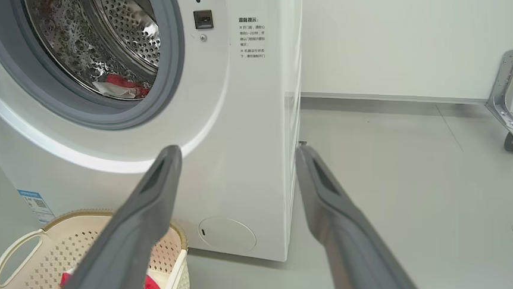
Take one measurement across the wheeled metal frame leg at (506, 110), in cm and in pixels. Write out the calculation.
Actual size ≈ 23.3 cm
Edge pixels: (501, 63), (512, 151)
Size in the image = √((512 - 501)² + (151 - 63)²) = 89 px
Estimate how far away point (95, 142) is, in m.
0.48
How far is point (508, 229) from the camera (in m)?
0.56
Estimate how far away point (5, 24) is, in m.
0.42
